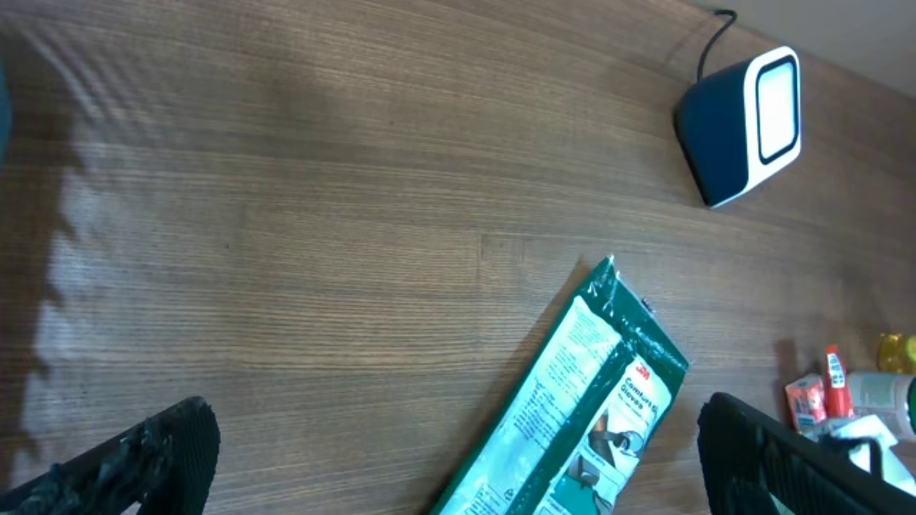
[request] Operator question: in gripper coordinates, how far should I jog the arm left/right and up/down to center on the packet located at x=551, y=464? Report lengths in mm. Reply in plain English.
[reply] The gripper should go 68 millimetres right and 210 millimetres down.
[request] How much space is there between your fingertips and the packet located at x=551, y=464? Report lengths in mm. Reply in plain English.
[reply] The packet located at x=551, y=464 is 277 millimetres away.
